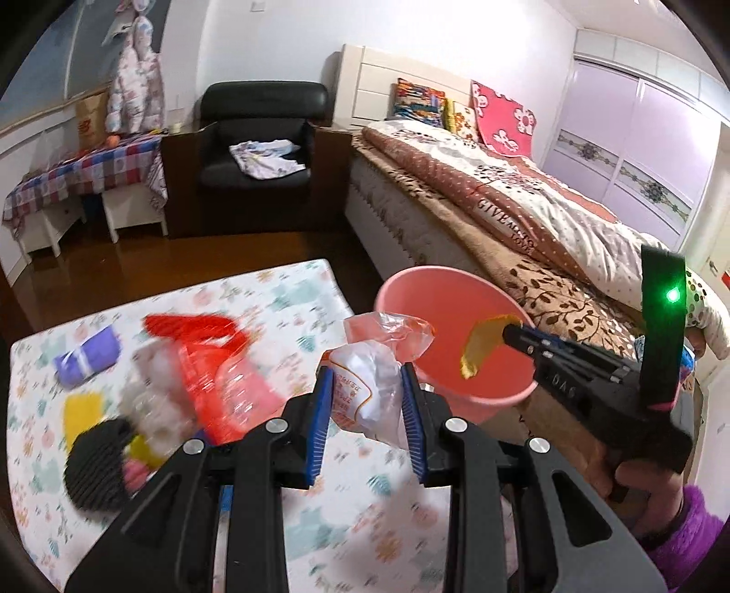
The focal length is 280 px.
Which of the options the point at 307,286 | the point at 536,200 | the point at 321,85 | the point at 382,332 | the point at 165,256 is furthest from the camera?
the point at 321,85

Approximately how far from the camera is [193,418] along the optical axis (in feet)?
0.548

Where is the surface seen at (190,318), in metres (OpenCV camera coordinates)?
(-0.137, 0.013, 0.188)

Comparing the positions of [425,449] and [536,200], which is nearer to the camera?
[425,449]

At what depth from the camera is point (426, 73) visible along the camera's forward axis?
1.445m

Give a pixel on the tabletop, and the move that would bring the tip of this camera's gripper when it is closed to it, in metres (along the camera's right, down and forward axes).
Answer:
(256,292), offset (-0.137, -0.045, 0.202)

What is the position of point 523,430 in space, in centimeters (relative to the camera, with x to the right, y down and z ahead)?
(32.2, 26.7, 46.7)

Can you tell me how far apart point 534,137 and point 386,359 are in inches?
119.56

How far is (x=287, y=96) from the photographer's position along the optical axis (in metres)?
1.310

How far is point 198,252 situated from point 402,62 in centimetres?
172.1

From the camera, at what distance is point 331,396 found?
0.368 ft

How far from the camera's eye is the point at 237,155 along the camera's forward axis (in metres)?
1.117

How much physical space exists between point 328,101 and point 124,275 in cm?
154.3

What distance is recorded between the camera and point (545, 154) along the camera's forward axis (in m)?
2.241

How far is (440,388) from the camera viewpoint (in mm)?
238

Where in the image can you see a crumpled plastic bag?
(365, 370)

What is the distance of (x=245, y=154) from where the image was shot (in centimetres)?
111.1

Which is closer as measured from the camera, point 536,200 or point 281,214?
point 536,200

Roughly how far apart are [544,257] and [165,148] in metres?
1.440
